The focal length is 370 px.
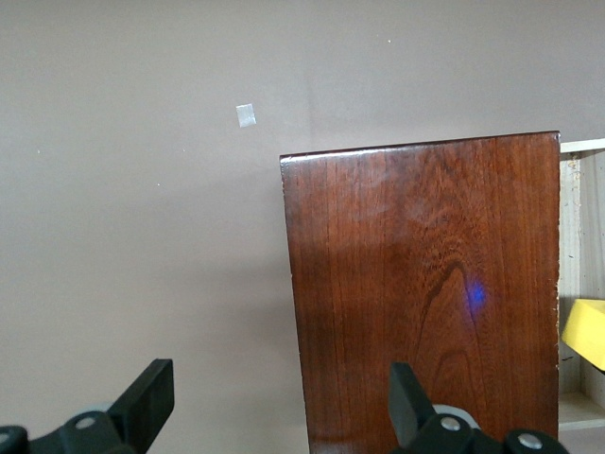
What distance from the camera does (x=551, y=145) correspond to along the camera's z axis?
334mm

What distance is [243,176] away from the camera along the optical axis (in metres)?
0.546

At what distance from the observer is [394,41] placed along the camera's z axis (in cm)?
51.9

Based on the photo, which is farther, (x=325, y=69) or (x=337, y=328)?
(x=325, y=69)

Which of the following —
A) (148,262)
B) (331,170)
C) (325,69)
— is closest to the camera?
(331,170)

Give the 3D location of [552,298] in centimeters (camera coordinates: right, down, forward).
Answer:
(24.1, 6.6, 35.4)

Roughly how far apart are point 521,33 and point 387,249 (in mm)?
412

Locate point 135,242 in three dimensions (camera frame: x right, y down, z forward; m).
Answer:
(-0.261, 0.018, 0.560)

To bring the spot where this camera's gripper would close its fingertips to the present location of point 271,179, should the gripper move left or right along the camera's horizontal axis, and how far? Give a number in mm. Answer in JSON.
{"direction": "left", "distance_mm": 40}

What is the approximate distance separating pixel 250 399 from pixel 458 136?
0.521 m

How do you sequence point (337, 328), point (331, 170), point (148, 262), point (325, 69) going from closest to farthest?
point (331, 170) < point (337, 328) < point (325, 69) < point (148, 262)

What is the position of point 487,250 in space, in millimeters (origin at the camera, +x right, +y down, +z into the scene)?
(174, 18, 348)

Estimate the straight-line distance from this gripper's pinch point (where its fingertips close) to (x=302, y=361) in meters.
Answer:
0.212

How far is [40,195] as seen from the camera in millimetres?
552

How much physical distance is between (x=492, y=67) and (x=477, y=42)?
0.136 ft

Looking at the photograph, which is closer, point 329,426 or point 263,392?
point 329,426

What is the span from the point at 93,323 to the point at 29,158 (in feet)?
0.880

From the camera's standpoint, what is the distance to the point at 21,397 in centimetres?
59.6

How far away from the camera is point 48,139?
0.540 metres

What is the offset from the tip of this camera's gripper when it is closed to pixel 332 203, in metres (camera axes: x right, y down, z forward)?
(0.035, -0.088, 0.178)

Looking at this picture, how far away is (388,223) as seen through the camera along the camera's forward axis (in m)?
0.345

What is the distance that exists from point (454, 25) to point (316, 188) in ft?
1.206

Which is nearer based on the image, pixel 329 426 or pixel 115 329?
pixel 329 426

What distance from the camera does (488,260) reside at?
1.146 ft

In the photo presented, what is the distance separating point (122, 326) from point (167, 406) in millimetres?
499

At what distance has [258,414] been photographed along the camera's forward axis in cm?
59.6

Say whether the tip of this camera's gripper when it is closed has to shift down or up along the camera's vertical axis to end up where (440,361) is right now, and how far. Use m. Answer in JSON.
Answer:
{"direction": "down", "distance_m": 0.068}
